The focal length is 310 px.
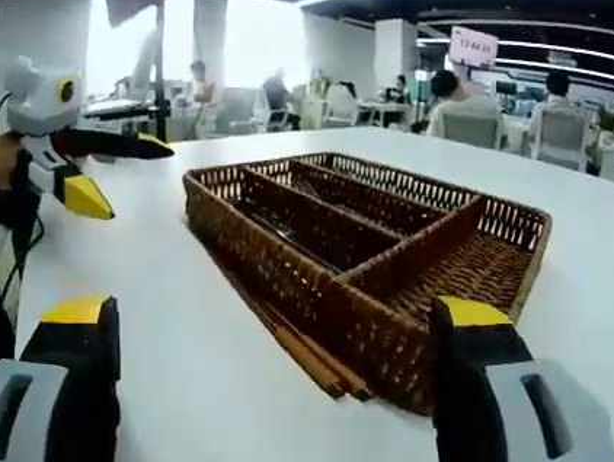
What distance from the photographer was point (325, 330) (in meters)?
0.183

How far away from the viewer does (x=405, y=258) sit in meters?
0.218

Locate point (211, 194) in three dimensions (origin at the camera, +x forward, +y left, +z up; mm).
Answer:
(275, 88, 33)

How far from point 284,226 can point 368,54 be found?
6083 millimetres

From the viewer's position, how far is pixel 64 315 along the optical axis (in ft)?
0.252

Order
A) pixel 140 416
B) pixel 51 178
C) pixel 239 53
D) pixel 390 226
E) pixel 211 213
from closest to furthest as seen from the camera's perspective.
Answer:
1. pixel 140 416
2. pixel 51 178
3. pixel 211 213
4. pixel 390 226
5. pixel 239 53

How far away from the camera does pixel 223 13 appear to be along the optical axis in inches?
138.18

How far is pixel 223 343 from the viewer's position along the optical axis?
0.606ft

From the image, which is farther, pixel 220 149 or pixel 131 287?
pixel 220 149

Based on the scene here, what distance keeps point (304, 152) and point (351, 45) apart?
5.378 meters

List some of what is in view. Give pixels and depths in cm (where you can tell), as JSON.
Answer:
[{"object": "white table", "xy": [163, 430]}, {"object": "tray", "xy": [282, 261], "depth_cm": 20.2}]

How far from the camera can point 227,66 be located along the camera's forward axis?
3.854m

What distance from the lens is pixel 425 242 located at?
0.234 metres

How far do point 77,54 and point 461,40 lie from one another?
4.319 metres

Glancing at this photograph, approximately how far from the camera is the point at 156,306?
8.03 inches

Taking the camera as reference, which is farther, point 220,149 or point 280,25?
point 280,25

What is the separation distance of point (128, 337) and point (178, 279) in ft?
0.249

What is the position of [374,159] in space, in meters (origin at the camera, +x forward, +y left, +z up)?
(0.684, -0.157, 0.159)
